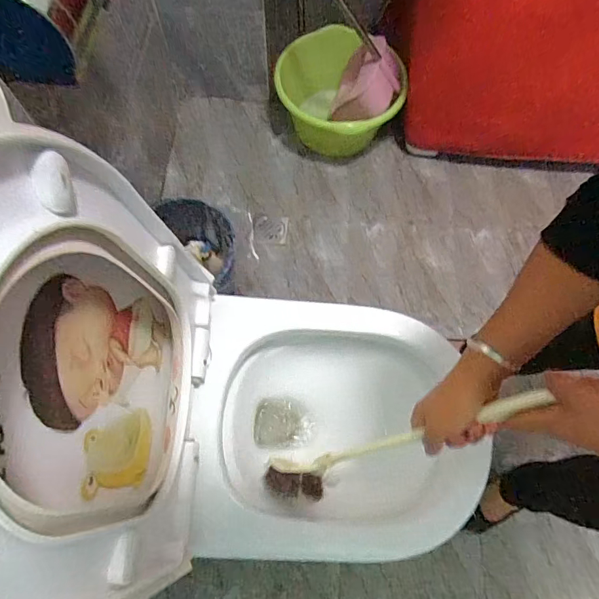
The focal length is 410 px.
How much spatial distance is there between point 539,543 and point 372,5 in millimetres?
1325

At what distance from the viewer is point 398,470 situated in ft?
1.923

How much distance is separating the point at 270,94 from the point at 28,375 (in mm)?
1185

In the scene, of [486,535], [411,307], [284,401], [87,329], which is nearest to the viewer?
[87,329]

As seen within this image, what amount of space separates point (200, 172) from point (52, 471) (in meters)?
0.973

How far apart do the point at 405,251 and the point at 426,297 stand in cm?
14.7

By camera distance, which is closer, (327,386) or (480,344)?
(480,344)

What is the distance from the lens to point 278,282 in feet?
3.627

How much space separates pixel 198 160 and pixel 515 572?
1.249 meters

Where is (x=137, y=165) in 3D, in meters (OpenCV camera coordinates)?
(-0.414, -0.343, 1.048)

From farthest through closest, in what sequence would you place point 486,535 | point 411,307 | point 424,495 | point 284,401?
1. point 411,307
2. point 486,535
3. point 284,401
4. point 424,495

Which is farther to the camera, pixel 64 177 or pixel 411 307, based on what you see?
pixel 411 307

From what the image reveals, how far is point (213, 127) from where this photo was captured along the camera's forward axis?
4.133 feet

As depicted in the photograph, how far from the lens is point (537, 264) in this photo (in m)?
0.375

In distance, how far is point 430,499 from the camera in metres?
0.554

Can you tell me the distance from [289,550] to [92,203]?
47.2cm

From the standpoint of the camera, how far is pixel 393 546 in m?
0.526

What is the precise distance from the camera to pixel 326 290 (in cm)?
109.7

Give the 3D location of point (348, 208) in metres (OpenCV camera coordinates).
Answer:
(0.143, -0.262, 1.182)

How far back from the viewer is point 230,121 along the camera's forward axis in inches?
49.75

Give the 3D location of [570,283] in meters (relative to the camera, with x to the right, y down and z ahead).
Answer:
(0.240, -0.014, 0.362)

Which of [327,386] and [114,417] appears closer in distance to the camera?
[114,417]

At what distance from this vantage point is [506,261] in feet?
3.636
